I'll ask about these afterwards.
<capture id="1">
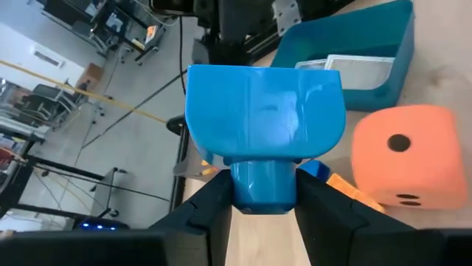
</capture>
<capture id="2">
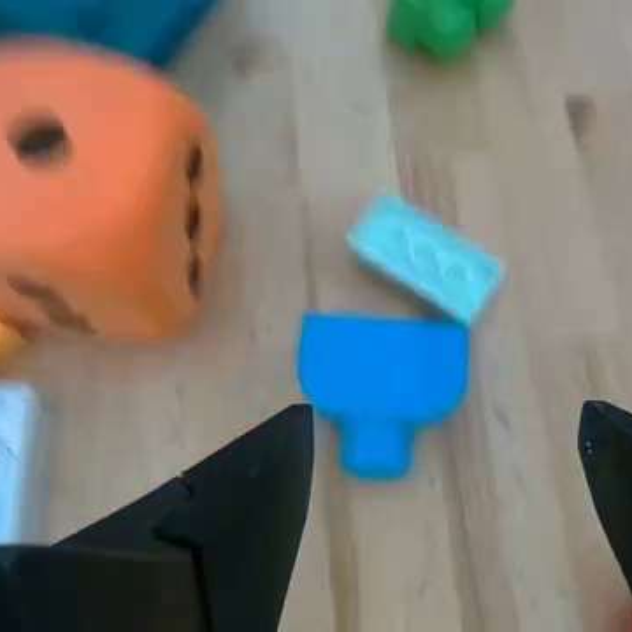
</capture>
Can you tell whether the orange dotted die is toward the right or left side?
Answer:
left
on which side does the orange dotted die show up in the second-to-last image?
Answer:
right
